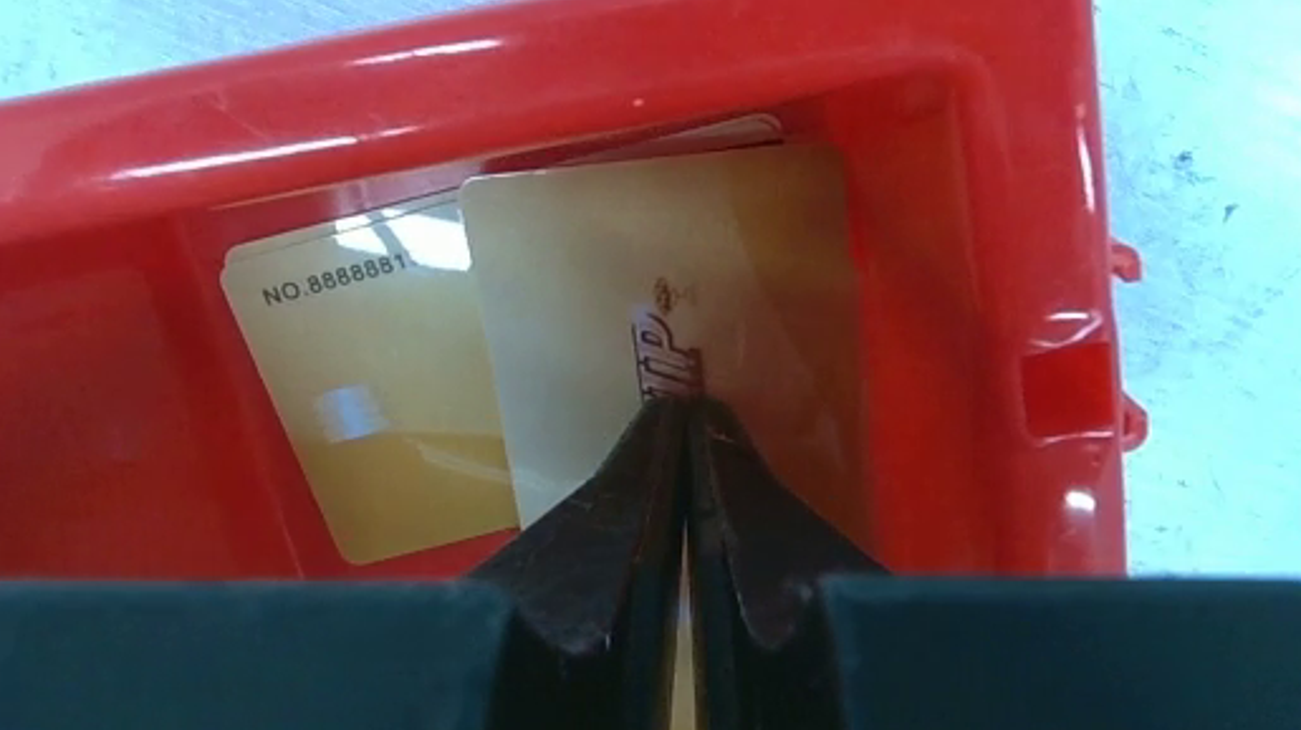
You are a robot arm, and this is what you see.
To fit around the gold credit card located at [357, 309], the fingers should spread 3.3 cm.
